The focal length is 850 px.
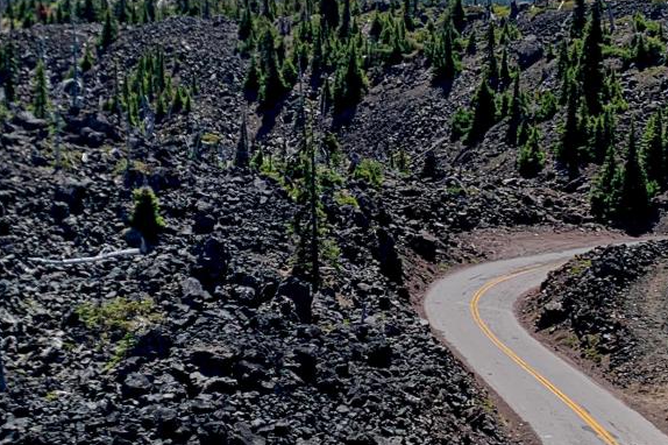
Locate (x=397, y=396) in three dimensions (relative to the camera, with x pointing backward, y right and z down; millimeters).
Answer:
(-25751, 1912, 5273)

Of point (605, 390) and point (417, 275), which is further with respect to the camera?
point (417, 275)

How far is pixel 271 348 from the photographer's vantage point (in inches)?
1034

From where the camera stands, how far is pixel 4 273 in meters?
34.2

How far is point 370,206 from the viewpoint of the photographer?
155 feet

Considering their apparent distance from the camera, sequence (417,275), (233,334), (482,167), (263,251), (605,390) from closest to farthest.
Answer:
1. (233,334)
2. (605,390)
3. (263,251)
4. (417,275)
5. (482,167)

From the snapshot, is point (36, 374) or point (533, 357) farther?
point (533, 357)

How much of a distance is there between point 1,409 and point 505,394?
17.5 m

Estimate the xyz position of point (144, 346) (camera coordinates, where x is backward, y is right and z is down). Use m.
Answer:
(-26.45, -5.97, 3.91)

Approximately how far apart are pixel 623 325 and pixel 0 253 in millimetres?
26622

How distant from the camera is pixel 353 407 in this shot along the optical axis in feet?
80.7

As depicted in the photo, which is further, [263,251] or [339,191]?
[339,191]

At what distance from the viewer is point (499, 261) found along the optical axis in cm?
5013

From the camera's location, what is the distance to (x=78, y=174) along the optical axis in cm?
4649

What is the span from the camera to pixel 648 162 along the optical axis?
191ft

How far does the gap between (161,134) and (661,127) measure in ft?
128

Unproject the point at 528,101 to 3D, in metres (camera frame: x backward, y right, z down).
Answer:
(-75.66, 17.15, -10.62)

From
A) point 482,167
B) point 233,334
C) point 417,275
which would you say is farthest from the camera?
point 482,167

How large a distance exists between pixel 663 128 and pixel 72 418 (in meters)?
48.9

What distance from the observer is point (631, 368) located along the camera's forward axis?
33487 mm

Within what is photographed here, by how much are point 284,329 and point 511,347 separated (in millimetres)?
12198

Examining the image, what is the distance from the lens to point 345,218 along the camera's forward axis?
145 ft

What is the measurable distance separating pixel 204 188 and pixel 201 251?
1226 centimetres
